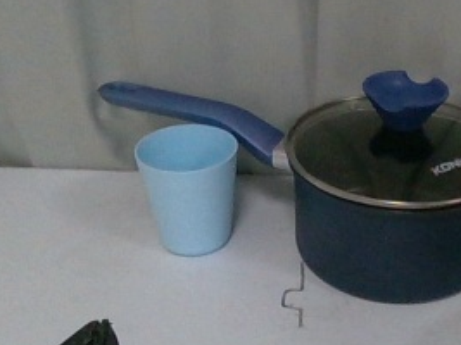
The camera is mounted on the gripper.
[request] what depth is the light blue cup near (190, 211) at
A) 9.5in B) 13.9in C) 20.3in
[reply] C
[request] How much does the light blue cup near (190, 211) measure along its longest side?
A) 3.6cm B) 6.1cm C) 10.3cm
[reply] C
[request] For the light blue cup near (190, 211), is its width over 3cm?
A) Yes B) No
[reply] A
